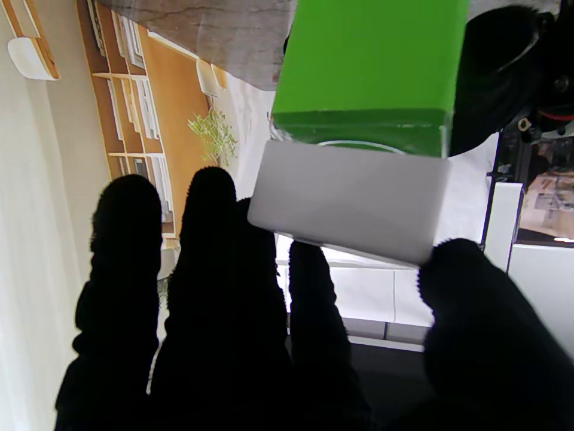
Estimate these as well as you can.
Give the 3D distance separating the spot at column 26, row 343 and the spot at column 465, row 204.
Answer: roughly 1.832 meters
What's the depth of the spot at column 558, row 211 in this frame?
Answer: roughly 3.871 meters
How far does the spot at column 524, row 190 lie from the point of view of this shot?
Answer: roughly 3.934 meters
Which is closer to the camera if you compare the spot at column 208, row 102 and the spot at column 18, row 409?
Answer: the spot at column 18, row 409
